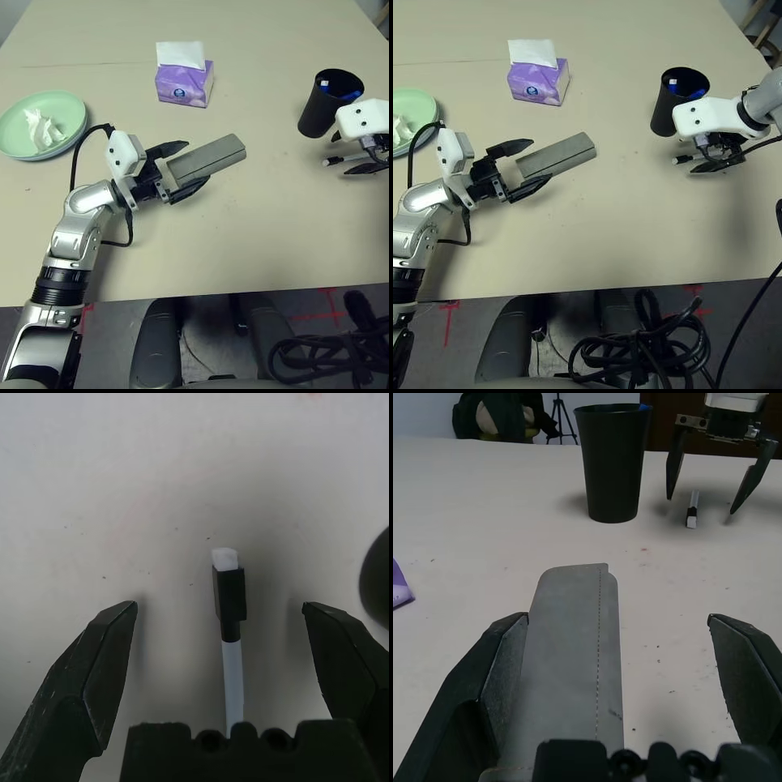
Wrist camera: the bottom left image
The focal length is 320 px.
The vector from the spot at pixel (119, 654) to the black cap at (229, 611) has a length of 4.8 cm.
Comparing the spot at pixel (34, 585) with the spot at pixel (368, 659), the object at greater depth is the spot at pixel (34, 585).
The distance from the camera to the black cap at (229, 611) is 13.1 cm.
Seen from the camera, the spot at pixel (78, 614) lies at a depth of 13.4 cm.
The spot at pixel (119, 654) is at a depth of 10.5 cm.
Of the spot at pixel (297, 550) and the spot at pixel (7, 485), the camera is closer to the spot at pixel (7, 485).
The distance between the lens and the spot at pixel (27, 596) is 12.8 cm.
